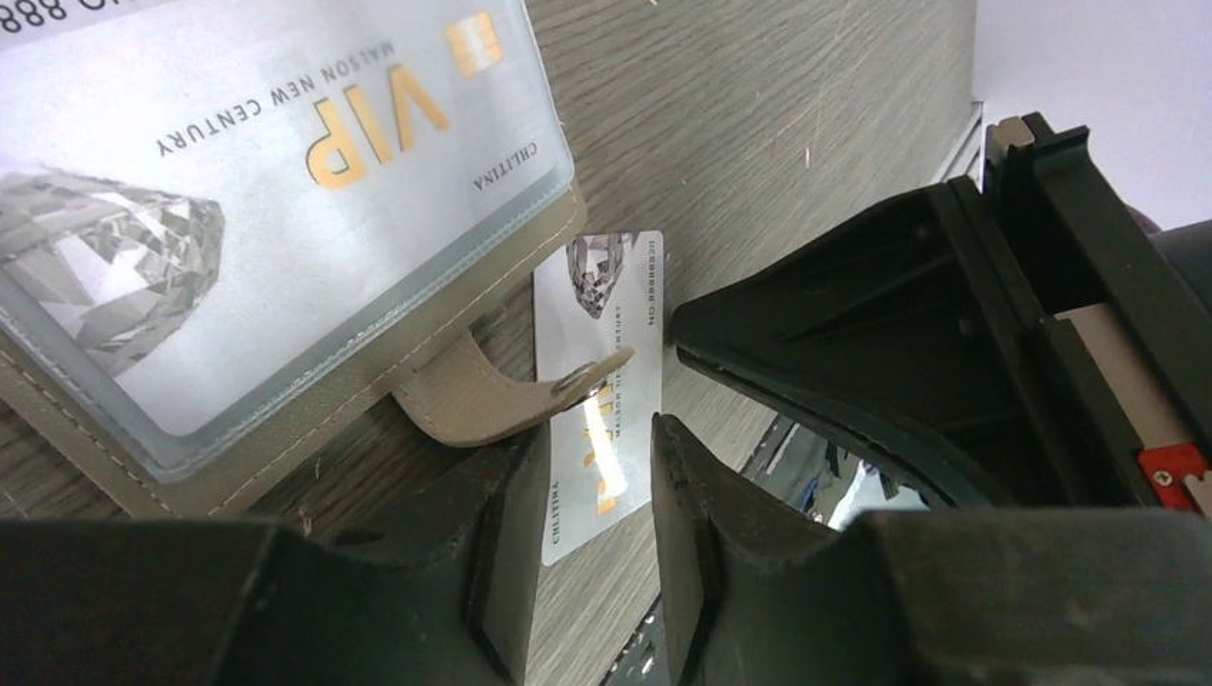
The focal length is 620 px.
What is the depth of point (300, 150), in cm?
8.8
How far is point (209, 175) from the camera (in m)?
0.08
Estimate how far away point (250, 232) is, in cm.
8.5
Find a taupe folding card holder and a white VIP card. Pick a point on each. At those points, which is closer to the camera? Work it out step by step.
Taupe folding card holder: at (287, 189), depth ~ 8.8 cm
White VIP card: at (599, 282), depth ~ 16.4 cm
Comparison: 8.8 < 16.4
Closer to the camera: taupe folding card holder
